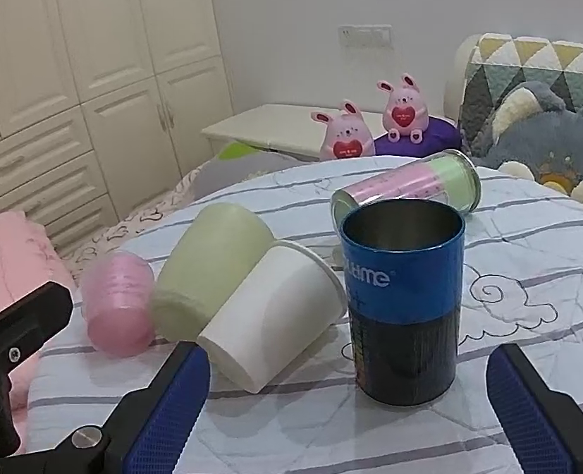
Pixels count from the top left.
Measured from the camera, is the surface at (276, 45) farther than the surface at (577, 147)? Yep.
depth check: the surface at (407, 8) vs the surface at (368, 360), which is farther The surface at (407, 8).
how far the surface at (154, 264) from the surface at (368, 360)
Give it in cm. Around 28.0 centimetres.
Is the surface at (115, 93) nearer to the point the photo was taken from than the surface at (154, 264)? Nope.
